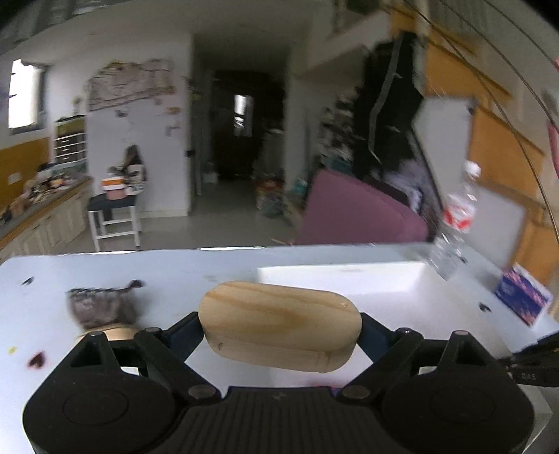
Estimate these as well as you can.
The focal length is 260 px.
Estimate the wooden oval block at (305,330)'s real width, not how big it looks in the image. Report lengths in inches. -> 1.6 in
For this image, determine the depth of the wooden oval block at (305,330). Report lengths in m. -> 0.119 m
